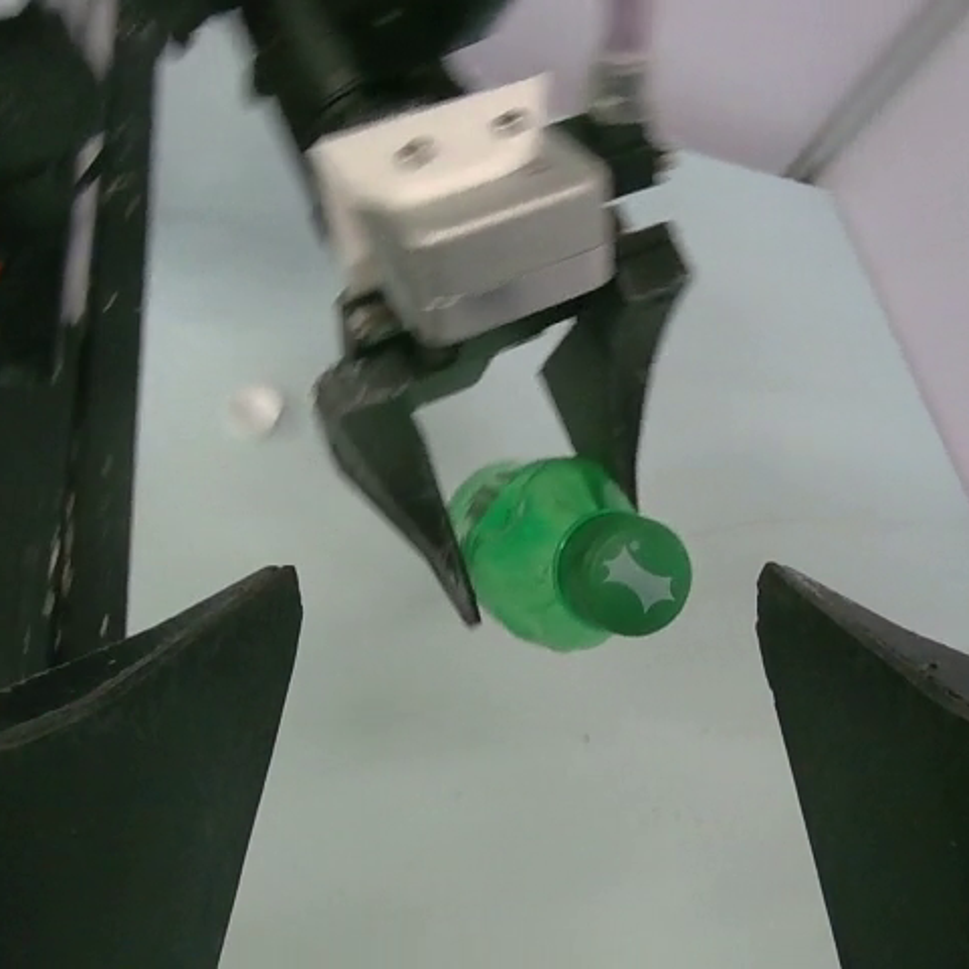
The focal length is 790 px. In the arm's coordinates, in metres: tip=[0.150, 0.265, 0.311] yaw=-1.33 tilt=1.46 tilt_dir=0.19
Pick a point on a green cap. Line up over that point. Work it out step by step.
Green cap: at (624, 574)
Where the gripper would land: (271, 825)
Gap right in the image ≈ 0.038 m
Gap up in the image ≈ 0.019 m
Image right, in the arm's axes = (cos(yaw), sin(yaw)) = (cos(-1.33), sin(-1.33)) = (0.238, -0.971)
Image up, in the arm's axes = (-sin(yaw), cos(yaw)) = (0.971, 0.238)
Move = gap right × image right + gap up × image up = 0.038 × (0.238, -0.971) + 0.019 × (0.971, 0.238) = (0.027, -0.032) m
Goal = tip + move = (0.150, 0.265) + (0.027, -0.032) = (0.177, 0.233) m
Distance to move = √(0.027² + (-0.032)²) = 0.042 m
Lined up to begin with (within 0.02 m)? 0.042 ≥ 0.02, so no
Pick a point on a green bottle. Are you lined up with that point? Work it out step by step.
Green bottle: at (570, 566)
Where the gripper would land: (271, 825)
Gap right in the image ≈ 0.029 m
Gap up in the image ≈ 0.024 m
Image right, in the arm's axes = (cos(yaw), sin(yaw)) = (cos(-1.33), sin(-1.33)) = (0.238, -0.971)
Image up, in the arm's axes = (-sin(yaw), cos(yaw)) = (0.971, 0.238)
Move = gap right × image right + gap up × image up = 0.029 × (0.238, -0.971) + 0.024 × (0.971, 0.238) = (0.030, -0.022) m
Goal = tip + move = (0.150, 0.265) + (0.030, -0.022) = (0.180, 0.243) m
Distance to move = √(0.030² + (-0.022)²) = 0.037 m
Lined up (within 0.02 m)? 0.037 ≥ 0.02, so no
